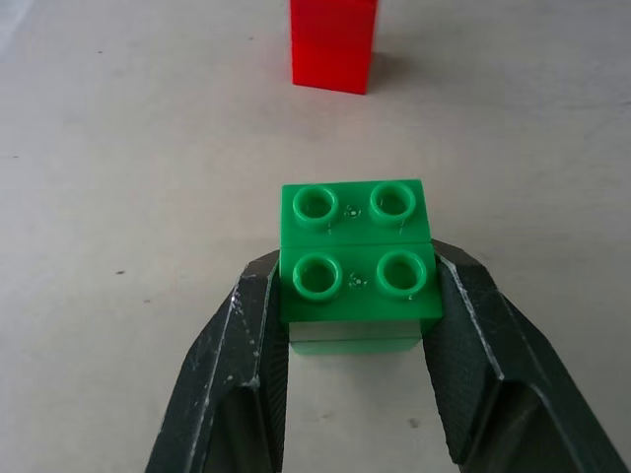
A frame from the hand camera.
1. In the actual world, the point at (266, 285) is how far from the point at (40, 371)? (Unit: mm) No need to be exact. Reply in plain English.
They're about 79mm apart.
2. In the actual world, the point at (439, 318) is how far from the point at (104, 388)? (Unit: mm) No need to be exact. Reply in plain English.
They're about 89mm apart.
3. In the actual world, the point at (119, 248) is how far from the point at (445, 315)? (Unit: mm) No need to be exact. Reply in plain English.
They're about 101mm apart.
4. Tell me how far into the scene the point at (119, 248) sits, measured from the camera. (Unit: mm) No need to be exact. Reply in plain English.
Approximately 124mm.
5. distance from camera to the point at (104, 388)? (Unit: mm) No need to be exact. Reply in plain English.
I'd say 103mm.
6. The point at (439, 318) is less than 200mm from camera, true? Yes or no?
yes
